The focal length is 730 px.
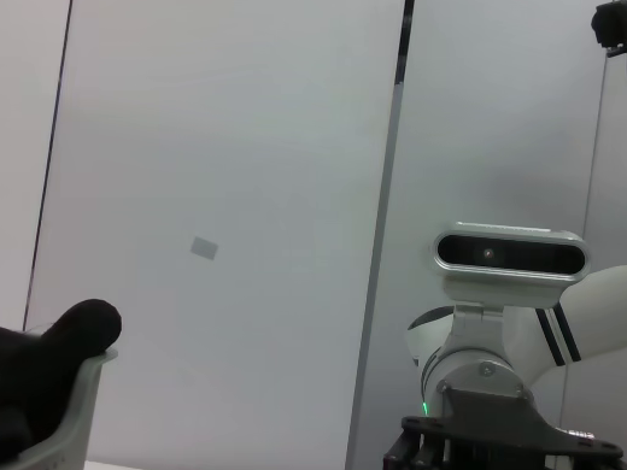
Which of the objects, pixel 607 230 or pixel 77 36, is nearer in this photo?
pixel 77 36

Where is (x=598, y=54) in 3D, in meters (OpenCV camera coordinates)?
(0.512, -0.324, 1.324)

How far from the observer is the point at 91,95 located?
89.2 cm

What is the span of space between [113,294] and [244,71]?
0.314 m

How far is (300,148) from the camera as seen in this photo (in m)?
0.898

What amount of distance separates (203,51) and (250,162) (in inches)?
5.77

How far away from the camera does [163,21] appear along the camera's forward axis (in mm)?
900

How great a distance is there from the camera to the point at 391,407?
1288 mm

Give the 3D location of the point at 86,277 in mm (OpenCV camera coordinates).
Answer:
(-274, 52, 895)

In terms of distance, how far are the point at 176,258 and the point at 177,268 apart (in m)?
0.012

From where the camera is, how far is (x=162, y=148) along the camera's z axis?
2.936 ft

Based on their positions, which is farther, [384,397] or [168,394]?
[384,397]

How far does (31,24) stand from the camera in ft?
2.773

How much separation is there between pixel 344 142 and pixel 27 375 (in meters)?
0.586

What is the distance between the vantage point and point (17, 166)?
85.1 centimetres

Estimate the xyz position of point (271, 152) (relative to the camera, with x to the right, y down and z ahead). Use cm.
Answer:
(-5.1, -10.1, 89.8)

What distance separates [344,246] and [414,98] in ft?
1.699

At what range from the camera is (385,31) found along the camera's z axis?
0.899m

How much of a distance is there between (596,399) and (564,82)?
580 millimetres

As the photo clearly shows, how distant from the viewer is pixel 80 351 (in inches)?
15.33
